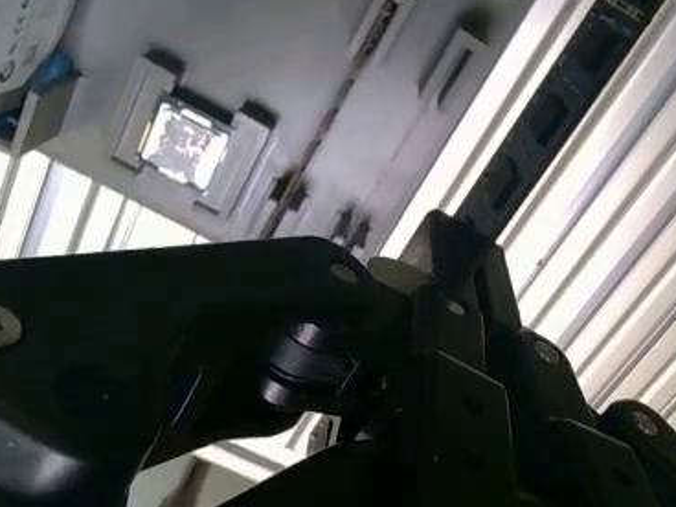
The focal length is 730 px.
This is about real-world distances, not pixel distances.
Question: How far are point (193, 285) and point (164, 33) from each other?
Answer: approximately 26.9 centimeters

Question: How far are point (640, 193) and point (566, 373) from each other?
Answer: approximately 26.1 centimeters

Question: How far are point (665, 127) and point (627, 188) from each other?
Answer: approximately 3.4 centimeters

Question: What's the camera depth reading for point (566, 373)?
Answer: approximately 11.4 centimeters

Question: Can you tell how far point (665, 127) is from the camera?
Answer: approximately 33.0 centimeters

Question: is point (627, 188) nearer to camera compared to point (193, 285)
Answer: nope

